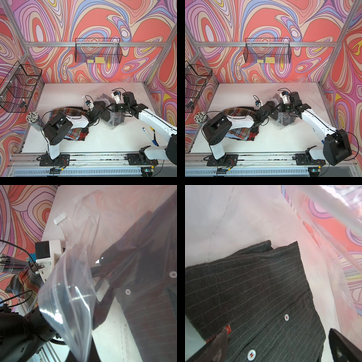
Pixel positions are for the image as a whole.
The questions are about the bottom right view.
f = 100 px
| the shirt at column 249, row 289 horizontal side vs hand | Left |
| TCP to the shirt at column 249, row 289 along tool axis | 6.7 centimetres |
| the shirt at column 249, row 289 offset above or below gripper aim (wrist camera) | Up 0.2 centimetres |
